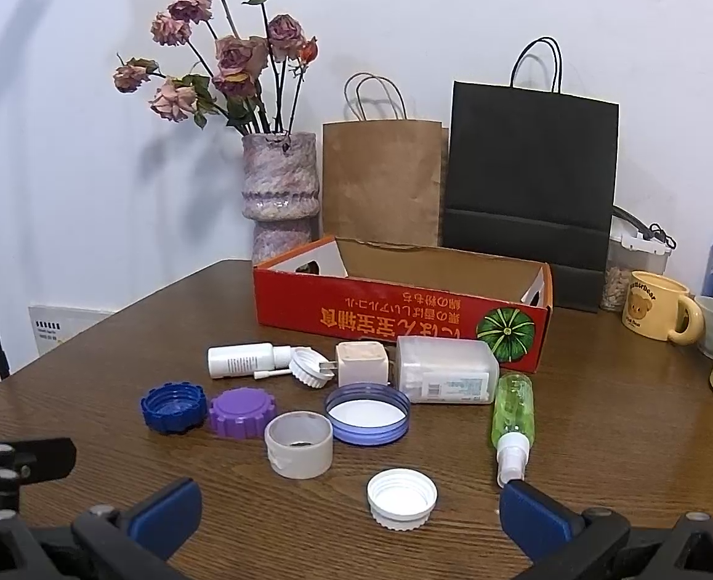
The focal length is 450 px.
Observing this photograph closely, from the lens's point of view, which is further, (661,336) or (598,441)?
(661,336)

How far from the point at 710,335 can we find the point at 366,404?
0.50 metres

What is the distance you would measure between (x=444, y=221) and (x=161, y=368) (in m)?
0.46

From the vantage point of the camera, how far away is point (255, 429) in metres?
0.33

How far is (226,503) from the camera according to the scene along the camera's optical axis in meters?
0.26

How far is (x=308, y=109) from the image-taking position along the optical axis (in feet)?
2.66

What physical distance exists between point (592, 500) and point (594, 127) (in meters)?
0.54

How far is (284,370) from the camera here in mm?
418

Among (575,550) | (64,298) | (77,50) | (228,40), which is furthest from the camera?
(64,298)

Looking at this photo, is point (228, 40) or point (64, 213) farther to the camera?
point (64, 213)

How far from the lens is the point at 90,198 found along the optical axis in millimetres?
999

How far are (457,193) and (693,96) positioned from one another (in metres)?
0.50

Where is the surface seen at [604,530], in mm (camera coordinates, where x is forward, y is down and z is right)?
(70, 44, 49)

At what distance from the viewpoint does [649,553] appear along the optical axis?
0.215 ft

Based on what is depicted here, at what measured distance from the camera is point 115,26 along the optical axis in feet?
2.81

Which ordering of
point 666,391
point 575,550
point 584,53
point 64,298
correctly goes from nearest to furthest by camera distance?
point 575,550 → point 666,391 → point 584,53 → point 64,298

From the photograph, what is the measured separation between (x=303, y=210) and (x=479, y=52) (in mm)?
417

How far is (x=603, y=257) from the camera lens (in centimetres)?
62.7

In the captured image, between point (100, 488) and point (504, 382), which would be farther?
point (504, 382)

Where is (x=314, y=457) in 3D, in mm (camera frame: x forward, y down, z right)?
(281, 107, -27)

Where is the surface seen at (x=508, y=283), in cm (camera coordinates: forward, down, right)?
(64.7, -1.5, 22.1)

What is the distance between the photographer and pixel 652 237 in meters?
0.62

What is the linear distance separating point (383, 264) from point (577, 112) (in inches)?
15.20
